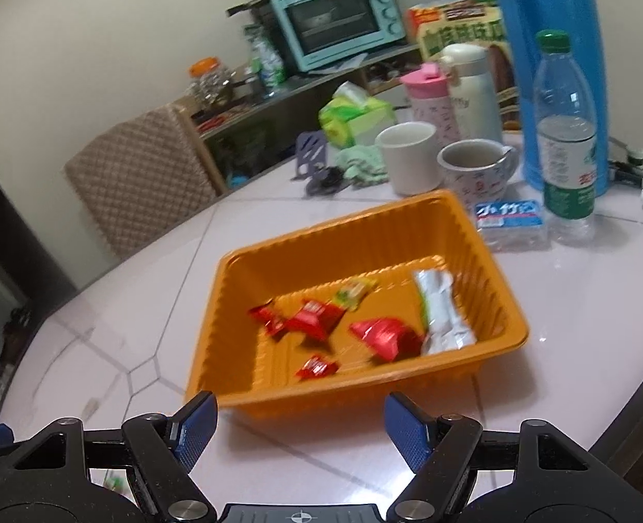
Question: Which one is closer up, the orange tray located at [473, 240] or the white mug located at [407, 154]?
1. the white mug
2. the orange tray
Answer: 2

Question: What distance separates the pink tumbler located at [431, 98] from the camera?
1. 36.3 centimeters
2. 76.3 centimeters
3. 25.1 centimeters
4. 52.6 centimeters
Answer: 4

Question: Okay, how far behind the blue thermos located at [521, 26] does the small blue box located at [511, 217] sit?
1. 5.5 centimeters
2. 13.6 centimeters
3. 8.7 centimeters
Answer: 3

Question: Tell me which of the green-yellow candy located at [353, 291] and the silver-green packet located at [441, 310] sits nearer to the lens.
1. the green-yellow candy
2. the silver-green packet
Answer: 2

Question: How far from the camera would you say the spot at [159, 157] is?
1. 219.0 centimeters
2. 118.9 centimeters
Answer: 2

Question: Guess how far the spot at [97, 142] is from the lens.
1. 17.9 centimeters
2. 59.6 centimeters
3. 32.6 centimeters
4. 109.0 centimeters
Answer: 4

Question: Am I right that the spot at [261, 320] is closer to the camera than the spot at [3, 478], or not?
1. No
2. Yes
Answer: 1

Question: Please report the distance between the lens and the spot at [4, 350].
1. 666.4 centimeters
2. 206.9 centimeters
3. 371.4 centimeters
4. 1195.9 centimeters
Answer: 2

